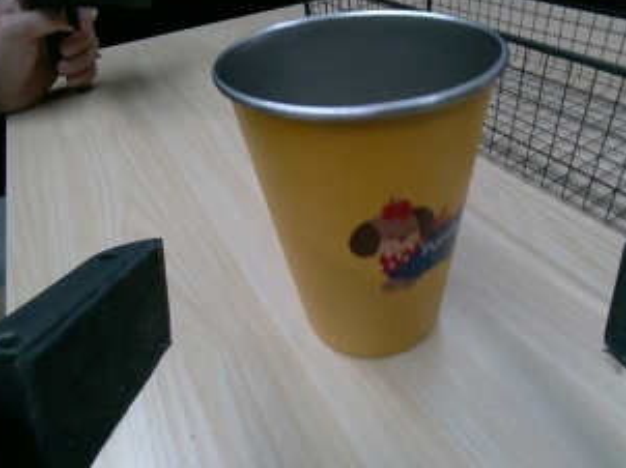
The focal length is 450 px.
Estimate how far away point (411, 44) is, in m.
0.166
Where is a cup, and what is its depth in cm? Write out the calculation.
Pixel: (355, 88)
Edge pixels: (298, 292), (374, 10)
Apparent span = sqrt((374 - 298)^2 + (292 - 10)^2) = 292 px
Physical span: about 10.9 cm
Depth = focal length * physical span / apparent span = 450 * 10.9 / 292 = 16.8 cm
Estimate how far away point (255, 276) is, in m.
0.221
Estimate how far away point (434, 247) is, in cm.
14.5
